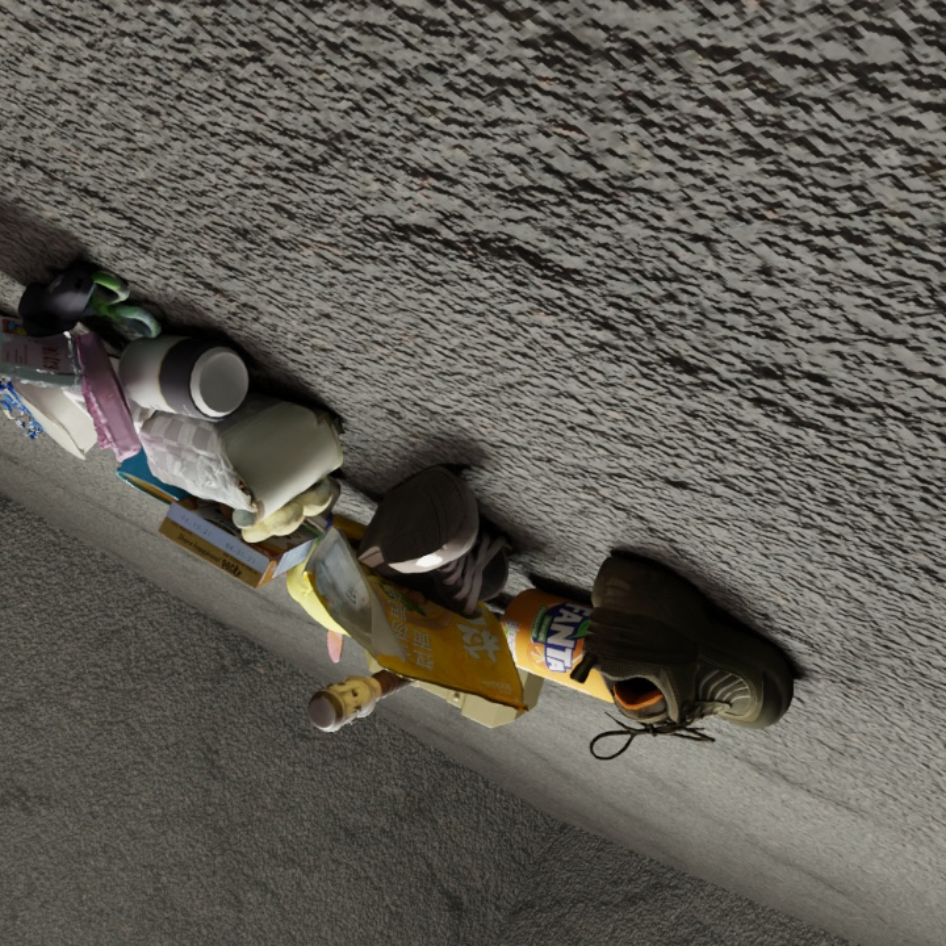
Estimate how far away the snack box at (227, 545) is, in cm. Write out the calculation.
Edges: (159, 526), (306, 558)
Actual size across the line of sight ≈ 14.1 cm
Size in pixels = √((306 - 159)² + (558 - 526)²) = 150 px
Focal length ≈ 1210 px
Depth = focal length · actual size / size in pixels = 1210 · 14.1 / 150 = 113.7 cm
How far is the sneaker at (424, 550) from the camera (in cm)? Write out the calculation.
Edges: (378, 504), (508, 571)
Actual size across the line of sight ≈ 12.5 cm
Size in pixels = √((508 - 378)² + (571 - 504)²) = 146 px
Depth = focal length · actual size / size in pixels = 1210 · 12.5 / 146 = 103.6 cm
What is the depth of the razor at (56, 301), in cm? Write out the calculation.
Edges: (19, 317), (95, 285)
Actual size across the line of sight ≈ 6.7 cm
Size in pixels = √((95 - 19)² + (317 - 285)²) = 82 px
Depth = focal length · actual size / size in pixels = 1210 · 6.7 / 82 = 98.9 cm
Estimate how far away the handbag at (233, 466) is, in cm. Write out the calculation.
Edges: (148, 466), (341, 431)
Actual size across the line of sight ≈ 17.0 cm
Size in pixels = √((341 - 148)² + (466 - 431)²) = 196 px
Depth = focal length · actual size / size in pixels = 1210 · 17.0 / 196 = 104.9 cm
